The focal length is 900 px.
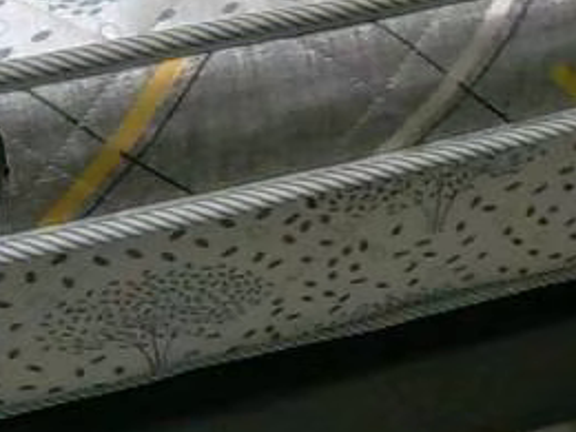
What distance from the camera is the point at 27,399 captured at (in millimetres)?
474

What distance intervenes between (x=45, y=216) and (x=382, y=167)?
14.7 cm

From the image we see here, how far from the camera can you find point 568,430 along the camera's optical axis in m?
0.72

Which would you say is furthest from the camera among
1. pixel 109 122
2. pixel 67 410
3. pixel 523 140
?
pixel 67 410

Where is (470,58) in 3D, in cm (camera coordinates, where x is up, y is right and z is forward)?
(6.9, 7.9, 39.3)

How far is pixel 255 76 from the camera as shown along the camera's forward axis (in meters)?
0.37

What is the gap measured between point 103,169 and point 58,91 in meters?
0.04

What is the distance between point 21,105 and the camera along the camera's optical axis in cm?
35.1

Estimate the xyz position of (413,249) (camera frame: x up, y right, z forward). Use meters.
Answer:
(-0.015, 0.060, 0.457)

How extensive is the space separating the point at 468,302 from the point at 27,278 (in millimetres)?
250

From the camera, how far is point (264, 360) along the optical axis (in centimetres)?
51.3

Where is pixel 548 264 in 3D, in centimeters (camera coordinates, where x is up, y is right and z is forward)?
(-2.5, 14.0, 51.2)

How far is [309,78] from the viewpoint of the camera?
1.239 ft

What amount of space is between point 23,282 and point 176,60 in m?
0.12

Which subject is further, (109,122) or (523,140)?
(523,140)

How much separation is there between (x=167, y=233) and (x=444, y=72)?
14.0cm

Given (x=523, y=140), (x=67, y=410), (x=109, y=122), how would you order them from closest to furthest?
1. (x=109, y=122)
2. (x=523, y=140)
3. (x=67, y=410)

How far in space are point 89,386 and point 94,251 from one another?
11.7 cm

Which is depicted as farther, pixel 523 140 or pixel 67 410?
pixel 67 410

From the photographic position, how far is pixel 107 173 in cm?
37.0

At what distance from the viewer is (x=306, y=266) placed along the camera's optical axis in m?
0.44

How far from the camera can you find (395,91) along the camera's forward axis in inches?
15.35
